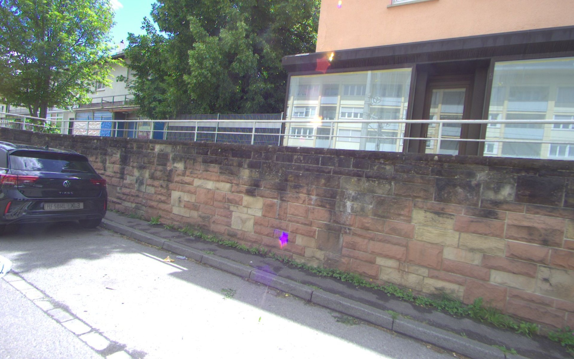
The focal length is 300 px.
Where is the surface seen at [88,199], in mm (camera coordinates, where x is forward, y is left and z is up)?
(5645, 3821, -224)

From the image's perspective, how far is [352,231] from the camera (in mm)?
4297

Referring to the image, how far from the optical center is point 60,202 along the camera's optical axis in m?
5.14

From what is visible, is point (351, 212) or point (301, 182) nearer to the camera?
point (351, 212)

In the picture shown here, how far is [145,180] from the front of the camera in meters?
6.93

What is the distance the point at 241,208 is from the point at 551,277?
4.37 metres

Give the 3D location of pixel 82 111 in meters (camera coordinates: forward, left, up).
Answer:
(22.17, 15.44, 5.49)

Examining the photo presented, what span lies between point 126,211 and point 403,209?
21.3 ft

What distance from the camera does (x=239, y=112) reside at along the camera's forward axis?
1037 cm

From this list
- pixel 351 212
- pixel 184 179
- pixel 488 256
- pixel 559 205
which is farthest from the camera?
pixel 184 179

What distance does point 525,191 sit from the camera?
3.31 meters

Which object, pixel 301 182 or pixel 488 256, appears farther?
pixel 301 182

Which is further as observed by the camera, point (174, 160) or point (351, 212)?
point (174, 160)

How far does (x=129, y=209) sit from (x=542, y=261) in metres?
7.80

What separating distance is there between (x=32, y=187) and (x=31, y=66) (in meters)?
12.5

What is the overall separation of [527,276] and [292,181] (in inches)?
126

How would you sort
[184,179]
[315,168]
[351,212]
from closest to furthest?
[351,212]
[315,168]
[184,179]

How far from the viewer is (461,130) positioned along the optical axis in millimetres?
7189

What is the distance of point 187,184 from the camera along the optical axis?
6184 mm

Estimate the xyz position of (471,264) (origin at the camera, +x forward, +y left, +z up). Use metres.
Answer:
(3.58, -2.22, -0.90)

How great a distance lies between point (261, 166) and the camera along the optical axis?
5.18 meters

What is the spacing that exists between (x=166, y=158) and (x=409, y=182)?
5.07 m

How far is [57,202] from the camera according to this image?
16.7 feet
